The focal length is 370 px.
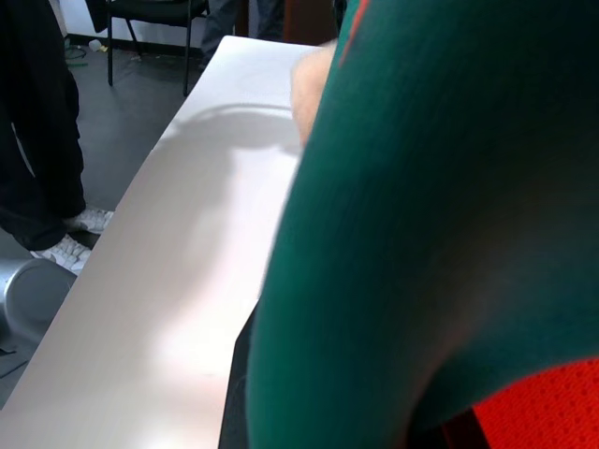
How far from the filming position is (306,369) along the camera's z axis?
60 millimetres

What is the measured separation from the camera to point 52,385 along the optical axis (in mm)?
203

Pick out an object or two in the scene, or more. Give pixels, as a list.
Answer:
- chair [141, 16]

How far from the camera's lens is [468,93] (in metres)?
0.049

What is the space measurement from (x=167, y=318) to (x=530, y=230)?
0.233 m

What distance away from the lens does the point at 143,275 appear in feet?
0.877

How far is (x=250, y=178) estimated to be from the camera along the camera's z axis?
0.358 metres

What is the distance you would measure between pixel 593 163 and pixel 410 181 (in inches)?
1.06

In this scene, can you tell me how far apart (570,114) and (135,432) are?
0.740 feet

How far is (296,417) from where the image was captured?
61mm

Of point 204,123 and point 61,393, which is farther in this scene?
point 204,123

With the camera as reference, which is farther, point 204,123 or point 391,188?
point 204,123

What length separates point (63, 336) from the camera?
0.224 metres

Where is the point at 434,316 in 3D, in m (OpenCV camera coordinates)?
(0.024, 0.016, 0.063)

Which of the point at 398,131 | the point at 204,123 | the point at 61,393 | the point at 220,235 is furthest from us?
the point at 204,123

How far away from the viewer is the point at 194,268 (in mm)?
279

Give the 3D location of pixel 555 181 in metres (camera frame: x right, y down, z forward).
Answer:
(0.039, -0.007, 0.055)
